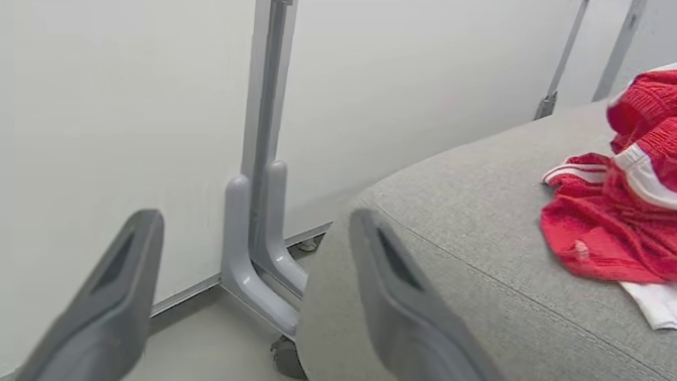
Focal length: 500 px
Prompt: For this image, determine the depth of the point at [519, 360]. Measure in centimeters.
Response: Seen from the camera, the point at [519, 360] lies at a depth of 38.1 cm.

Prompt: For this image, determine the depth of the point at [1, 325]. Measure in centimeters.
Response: Seen from the camera, the point at [1, 325] lies at a depth of 48.8 cm.

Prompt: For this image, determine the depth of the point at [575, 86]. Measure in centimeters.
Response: Seen from the camera, the point at [575, 86] lies at a depth of 143.6 cm.

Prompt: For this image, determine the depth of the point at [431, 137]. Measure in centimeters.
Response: Seen from the camera, the point at [431, 137] lies at a depth of 108.4 cm.

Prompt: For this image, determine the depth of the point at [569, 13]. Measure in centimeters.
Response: Seen from the camera, the point at [569, 13] lies at a depth of 131.8 cm.

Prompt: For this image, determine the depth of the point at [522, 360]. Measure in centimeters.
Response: Seen from the camera, the point at [522, 360] lies at a depth of 38.0 cm.

